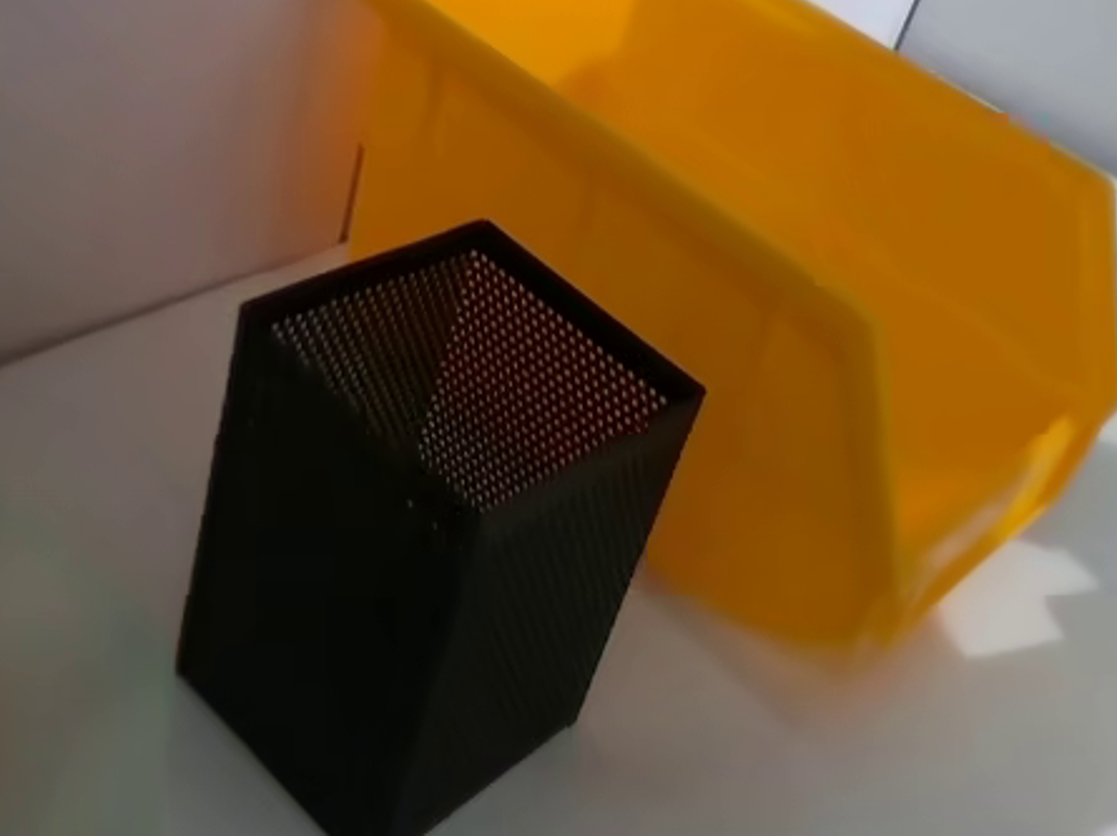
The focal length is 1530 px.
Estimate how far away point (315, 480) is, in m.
0.307
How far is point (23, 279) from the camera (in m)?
0.415
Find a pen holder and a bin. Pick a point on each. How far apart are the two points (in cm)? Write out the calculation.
Pen holder: pixel (435, 551), depth ≈ 29.2 cm
Bin: pixel (799, 310), depth ≈ 36.5 cm
Gap across the image ≈ 8.8 cm
Depth gap = 36.5 - 29.2 = 7.3 cm
Distance = sqrt(gap across the image^2 + depth gap^2) = sqrt(8.8^2 + 7.3^2) = 11.4 cm
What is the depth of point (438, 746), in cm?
32.5
